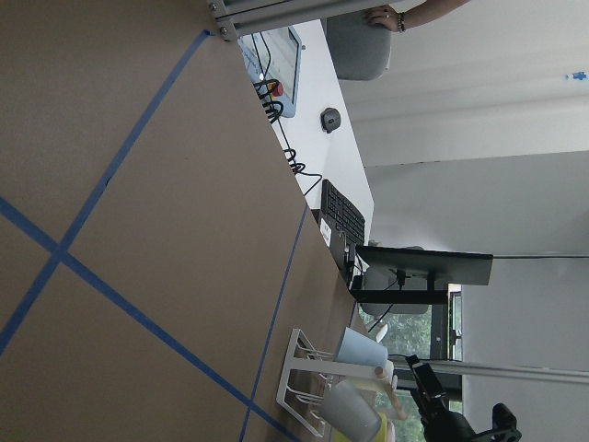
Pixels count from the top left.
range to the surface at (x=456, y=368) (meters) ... 1.31
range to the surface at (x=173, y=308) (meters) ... 0.48
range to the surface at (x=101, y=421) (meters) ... 0.39
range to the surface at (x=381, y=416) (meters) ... 0.72
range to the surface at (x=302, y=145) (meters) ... 1.12
